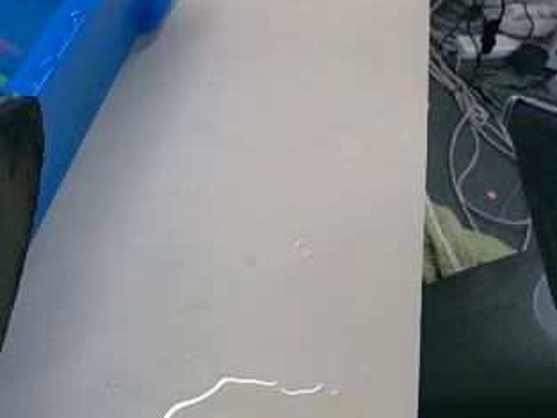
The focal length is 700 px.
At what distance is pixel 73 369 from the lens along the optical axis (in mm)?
221

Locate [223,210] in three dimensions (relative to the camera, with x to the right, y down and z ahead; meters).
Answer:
(-0.022, 0.000, 0.272)

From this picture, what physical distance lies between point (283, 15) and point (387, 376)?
19.1 centimetres

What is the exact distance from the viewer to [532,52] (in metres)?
1.287

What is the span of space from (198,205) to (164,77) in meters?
0.068

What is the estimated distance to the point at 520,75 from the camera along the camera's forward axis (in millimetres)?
1301

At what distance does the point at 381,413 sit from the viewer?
0.239 meters

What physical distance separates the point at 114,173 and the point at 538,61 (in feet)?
3.878

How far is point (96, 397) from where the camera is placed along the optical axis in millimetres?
219

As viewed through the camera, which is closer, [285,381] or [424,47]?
[285,381]

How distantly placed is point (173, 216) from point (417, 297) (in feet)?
0.316

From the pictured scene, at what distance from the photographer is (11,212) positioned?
82 mm

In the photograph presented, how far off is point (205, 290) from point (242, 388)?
3.7cm

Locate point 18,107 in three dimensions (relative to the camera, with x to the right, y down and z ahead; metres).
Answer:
(-0.032, -0.012, 0.083)

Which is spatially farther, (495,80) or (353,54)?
(495,80)

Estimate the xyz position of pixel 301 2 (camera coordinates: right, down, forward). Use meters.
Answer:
(0.012, -0.109, 0.362)

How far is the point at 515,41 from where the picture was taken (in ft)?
4.216

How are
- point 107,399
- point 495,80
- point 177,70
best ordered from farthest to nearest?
point 495,80, point 177,70, point 107,399

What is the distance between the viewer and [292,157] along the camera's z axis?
296 millimetres

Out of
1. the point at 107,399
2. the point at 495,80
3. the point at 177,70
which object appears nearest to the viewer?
the point at 107,399

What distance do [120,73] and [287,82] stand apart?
0.253 ft

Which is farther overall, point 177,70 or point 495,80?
point 495,80

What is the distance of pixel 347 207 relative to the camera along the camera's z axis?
0.286 metres
